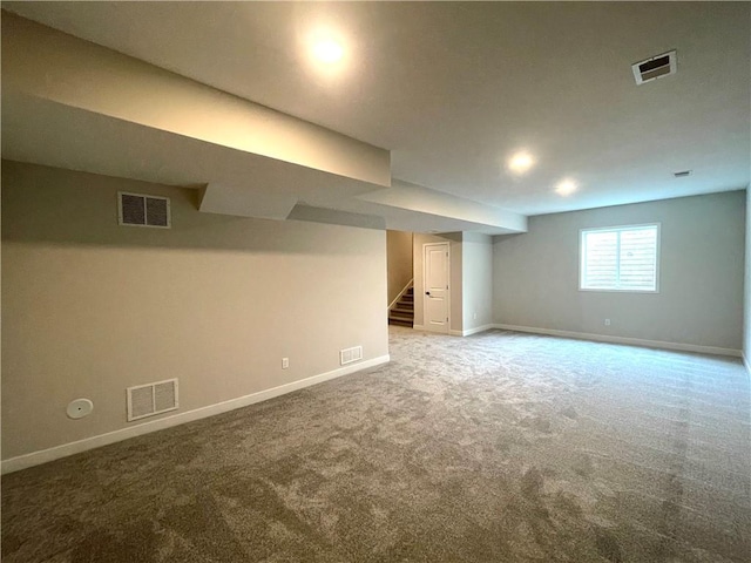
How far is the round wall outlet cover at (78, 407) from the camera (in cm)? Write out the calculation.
Opposite edges: (66, 408), (93, 408)
True span: about 21.8 cm
Span in the image = 93 - 66 = 27 px
Focal length: about 330 px
Distance from the camera = focal length * true span / span in the image = 330 * 21.8 / 27 = 266.4 cm
